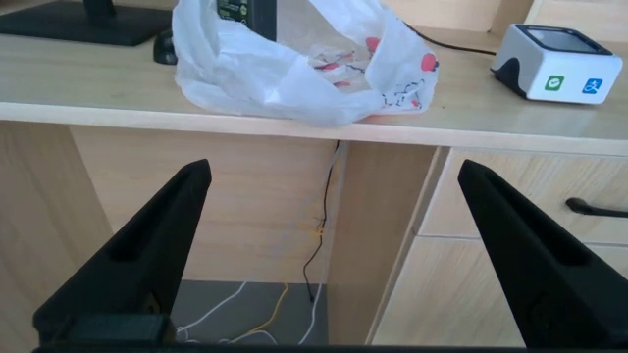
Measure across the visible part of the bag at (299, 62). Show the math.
True size ≈ 28.8 cm
Opposite edges: (178, 62), (438, 62)
Apparent size = 438 − 178 = 260 px
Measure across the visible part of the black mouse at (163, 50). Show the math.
True size ≈ 3.8 cm
Opposite edges: (160, 33), (166, 64)
Apparent size = √((166 − 160)² + (64 − 33)²) = 32 px
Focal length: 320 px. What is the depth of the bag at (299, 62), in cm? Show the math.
Distance from the camera = focal length × true size / apparent size = 320 × 28.8 / 260 = 35.4 cm
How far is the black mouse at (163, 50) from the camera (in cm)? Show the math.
Distance from the camera = focal length × true size / apparent size = 320 × 3.8 / 32 = 38.0 cm
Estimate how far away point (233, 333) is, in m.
0.997
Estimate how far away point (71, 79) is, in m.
0.351
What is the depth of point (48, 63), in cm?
38.0
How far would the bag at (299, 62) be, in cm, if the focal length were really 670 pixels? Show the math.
Distance from the camera = focal length × true size / apparent size = 670 × 28.8 / 260 = 74.2 cm
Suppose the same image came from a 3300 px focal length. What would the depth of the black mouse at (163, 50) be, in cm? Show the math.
Distance from the camera = focal length × true size / apparent size = 3300 × 3.8 / 32 = 391.9 cm
